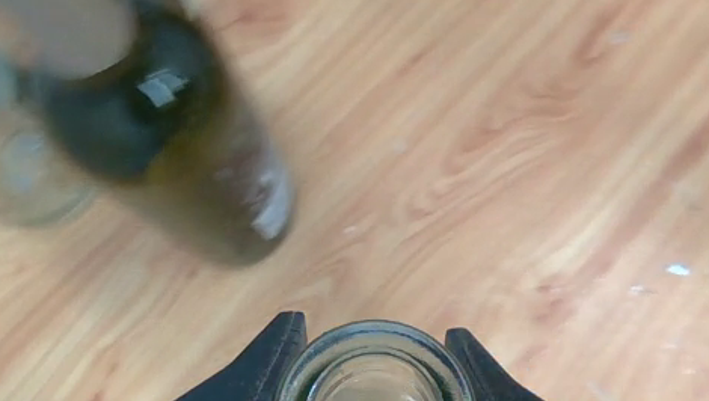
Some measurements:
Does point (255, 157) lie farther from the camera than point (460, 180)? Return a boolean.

False

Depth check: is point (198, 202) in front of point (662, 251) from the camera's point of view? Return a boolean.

True

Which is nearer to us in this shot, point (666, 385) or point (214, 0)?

Point (666, 385)

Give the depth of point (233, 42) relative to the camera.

45.5 centimetres

